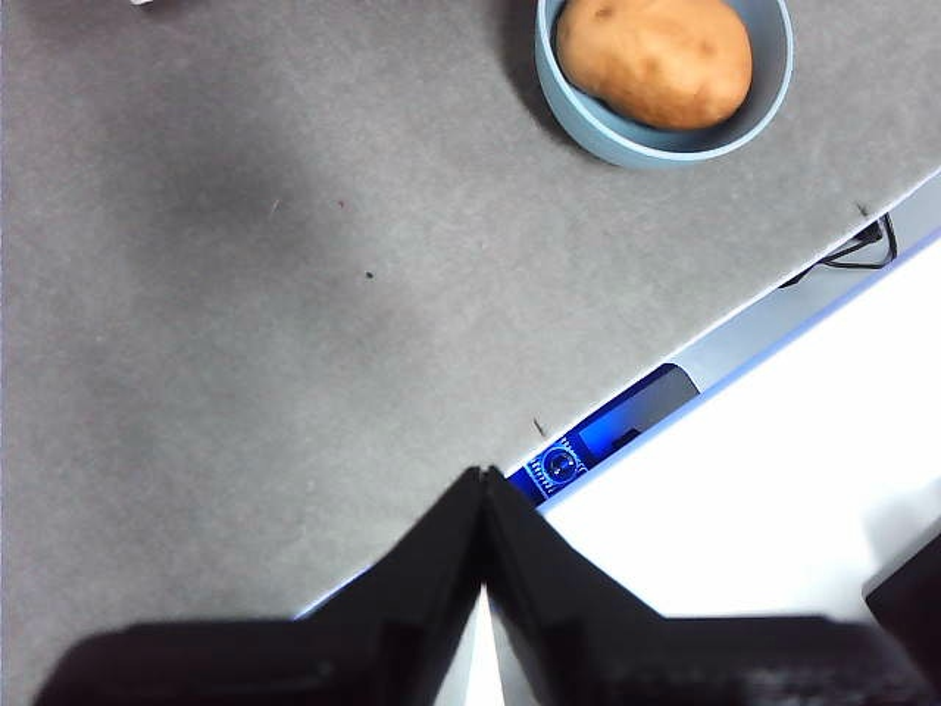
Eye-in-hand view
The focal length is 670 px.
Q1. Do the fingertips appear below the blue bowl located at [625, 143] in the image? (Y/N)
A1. Y.

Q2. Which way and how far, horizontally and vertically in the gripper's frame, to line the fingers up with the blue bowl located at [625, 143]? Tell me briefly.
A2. It's 2.4 inches right and 2.2 inches up.

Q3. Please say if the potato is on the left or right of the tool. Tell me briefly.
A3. From what I can see, right.

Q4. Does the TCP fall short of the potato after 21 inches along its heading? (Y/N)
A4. N

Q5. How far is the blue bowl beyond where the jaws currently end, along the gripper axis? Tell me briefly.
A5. 7.8 inches in the pointing direction.

